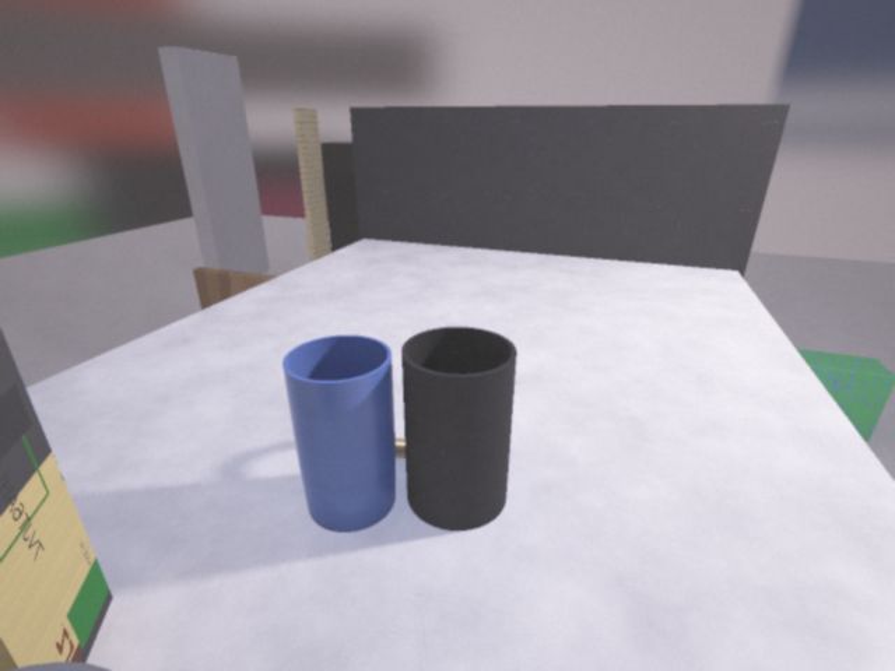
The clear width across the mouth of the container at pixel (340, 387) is 5.6 cm.
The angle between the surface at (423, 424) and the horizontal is 90 deg.
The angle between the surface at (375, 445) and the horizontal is 89 deg.
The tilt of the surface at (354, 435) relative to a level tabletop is 90 deg.
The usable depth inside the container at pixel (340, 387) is 10.3 cm.
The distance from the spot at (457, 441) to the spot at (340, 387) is 7.0 cm.
